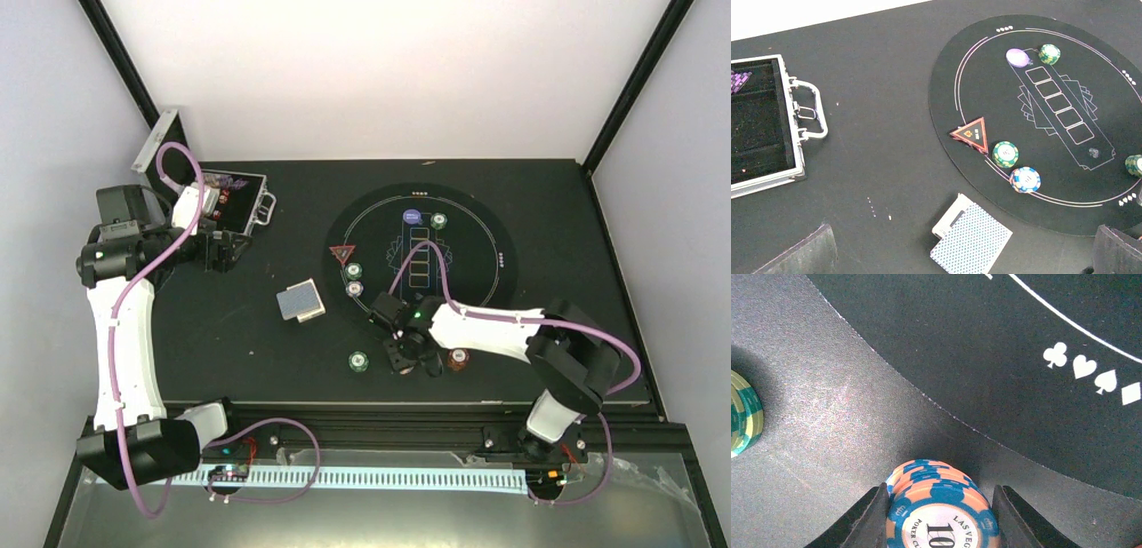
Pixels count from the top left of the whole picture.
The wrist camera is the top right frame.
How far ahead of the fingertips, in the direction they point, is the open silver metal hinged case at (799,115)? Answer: 32.5 centimetres or so.
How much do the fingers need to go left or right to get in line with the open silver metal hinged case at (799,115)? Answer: 25.0 centimetres left, more or less.
